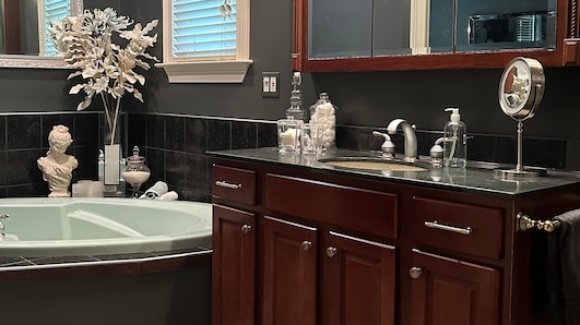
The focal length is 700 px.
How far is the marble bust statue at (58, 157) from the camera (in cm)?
390.0
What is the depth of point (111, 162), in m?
3.902
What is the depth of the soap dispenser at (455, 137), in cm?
234.0
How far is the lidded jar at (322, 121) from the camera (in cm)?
288.1
